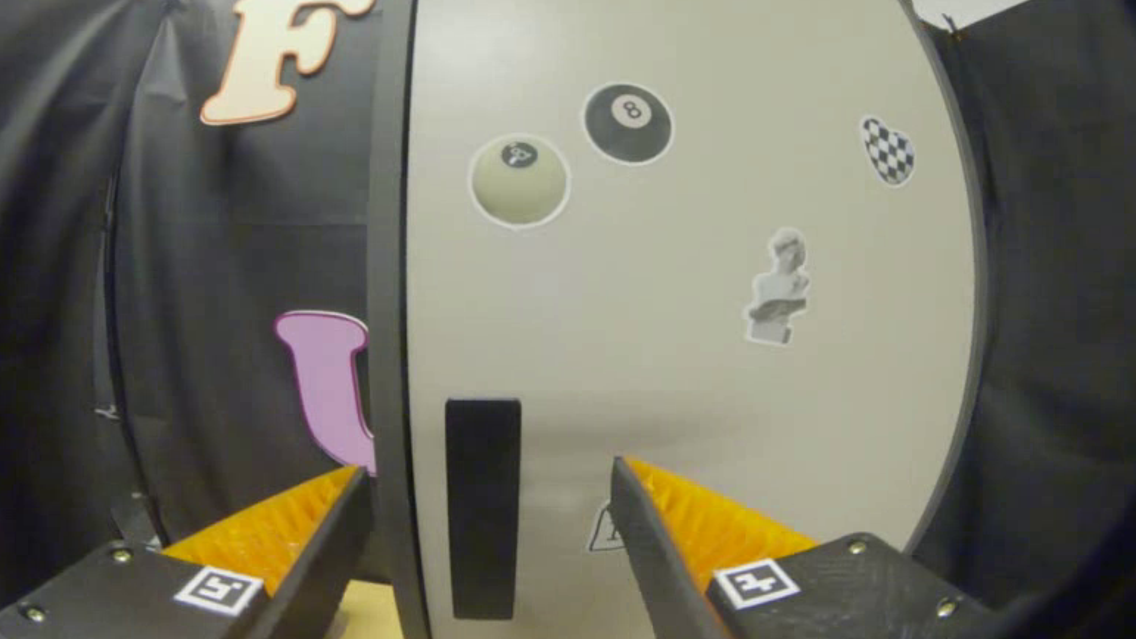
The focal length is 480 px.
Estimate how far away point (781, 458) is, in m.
0.202
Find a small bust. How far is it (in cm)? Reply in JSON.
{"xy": [780, 287], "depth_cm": 20.8}
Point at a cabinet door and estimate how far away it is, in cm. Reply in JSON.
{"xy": [725, 438], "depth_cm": 20.3}
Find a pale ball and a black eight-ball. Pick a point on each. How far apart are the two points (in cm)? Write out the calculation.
Pale ball: pixel (520, 181), depth ≈ 20.9 cm
Black eight-ball: pixel (629, 124), depth ≈ 21.2 cm
Gap in the image plane ≈ 6.3 cm
Depth gap = 21.2 - 20.9 = 0.3 cm
Distance = sqrt(gap in the image plane^2 + depth gap^2) = sqrt(6.3^2 + 0.3^2) = 6.3 cm
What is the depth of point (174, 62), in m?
0.636
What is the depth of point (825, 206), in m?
0.210
